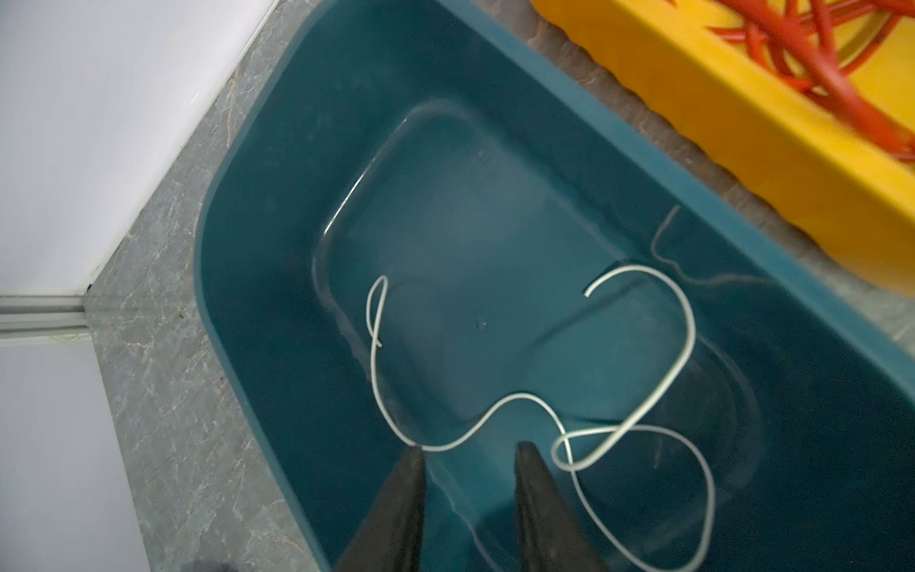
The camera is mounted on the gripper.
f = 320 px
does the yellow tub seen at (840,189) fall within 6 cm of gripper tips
no

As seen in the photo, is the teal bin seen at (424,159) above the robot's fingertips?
yes

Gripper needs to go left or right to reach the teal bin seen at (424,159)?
left

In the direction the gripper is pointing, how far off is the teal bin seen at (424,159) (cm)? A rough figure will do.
~13 cm

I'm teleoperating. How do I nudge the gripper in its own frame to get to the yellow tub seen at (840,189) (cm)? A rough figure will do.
9 cm to the right, 7 cm up and 1 cm forward

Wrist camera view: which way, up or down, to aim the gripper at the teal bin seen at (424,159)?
up

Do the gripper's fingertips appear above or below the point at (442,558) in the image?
above

